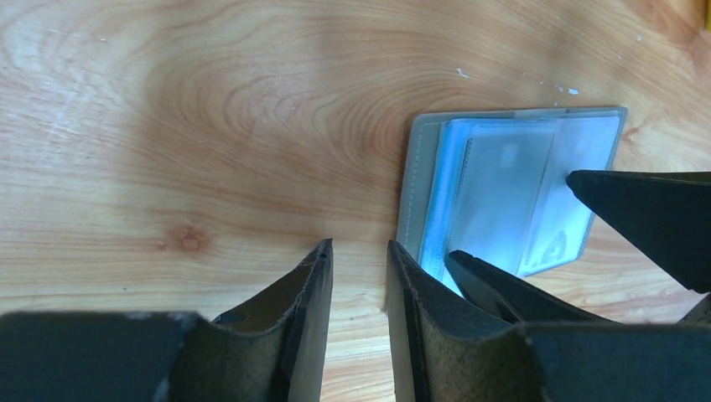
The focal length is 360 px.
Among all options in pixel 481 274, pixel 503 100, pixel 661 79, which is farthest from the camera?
pixel 661 79

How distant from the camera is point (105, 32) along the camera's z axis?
9.4 centimetres

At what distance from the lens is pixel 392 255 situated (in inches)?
4.88

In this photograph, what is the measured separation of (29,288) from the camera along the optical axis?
108 millimetres

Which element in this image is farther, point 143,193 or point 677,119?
point 677,119

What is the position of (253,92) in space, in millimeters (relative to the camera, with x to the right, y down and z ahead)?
(-35, -36, 117)

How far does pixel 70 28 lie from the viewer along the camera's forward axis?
0.298 feet

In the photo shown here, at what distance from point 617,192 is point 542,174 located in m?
0.036

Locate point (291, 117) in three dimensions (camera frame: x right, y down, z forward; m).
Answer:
(-0.025, -0.030, 0.126)

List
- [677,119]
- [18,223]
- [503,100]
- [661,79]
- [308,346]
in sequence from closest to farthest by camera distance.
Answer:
1. [308,346]
2. [18,223]
3. [503,100]
4. [661,79]
5. [677,119]

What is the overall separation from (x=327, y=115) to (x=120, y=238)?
0.079m

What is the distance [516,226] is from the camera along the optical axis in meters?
0.197

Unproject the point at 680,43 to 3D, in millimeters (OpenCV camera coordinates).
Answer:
(195, -99, 220)

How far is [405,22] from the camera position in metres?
0.132

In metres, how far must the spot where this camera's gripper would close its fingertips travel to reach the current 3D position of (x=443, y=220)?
0.046

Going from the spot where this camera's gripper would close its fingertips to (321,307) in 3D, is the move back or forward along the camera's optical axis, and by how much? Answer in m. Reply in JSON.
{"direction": "back", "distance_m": 0.048}

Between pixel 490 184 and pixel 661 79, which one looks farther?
pixel 661 79

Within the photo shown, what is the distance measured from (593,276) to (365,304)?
8.25 inches

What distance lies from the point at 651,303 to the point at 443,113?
37.0cm

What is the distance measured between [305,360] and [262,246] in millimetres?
72

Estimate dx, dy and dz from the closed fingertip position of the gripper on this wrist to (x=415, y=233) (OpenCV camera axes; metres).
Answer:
(0.026, -0.004, 0.018)

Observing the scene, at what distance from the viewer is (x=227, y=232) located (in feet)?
0.427

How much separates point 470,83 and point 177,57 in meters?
0.114

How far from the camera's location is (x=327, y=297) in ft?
0.395

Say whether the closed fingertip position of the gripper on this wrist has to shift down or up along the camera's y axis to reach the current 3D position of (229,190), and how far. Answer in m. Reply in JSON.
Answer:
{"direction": "up", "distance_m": 0.022}

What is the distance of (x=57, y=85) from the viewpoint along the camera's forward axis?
0.307 ft

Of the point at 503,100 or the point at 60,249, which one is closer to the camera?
the point at 60,249
